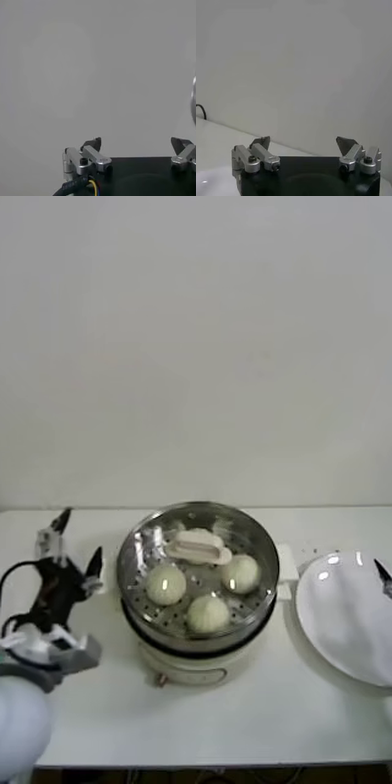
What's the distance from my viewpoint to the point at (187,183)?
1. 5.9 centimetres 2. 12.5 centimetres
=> 2.
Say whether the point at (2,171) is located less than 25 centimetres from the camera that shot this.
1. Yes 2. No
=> 2.
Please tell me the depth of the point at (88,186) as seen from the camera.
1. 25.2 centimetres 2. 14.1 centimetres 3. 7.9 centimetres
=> 2.
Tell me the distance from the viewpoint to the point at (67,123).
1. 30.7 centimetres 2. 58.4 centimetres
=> 2.
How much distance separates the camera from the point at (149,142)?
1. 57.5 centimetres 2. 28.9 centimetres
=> 1.
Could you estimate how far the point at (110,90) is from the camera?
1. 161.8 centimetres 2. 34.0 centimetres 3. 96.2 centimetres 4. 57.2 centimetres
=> 4.
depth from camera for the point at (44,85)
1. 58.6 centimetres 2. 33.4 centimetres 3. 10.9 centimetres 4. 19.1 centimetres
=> 1.
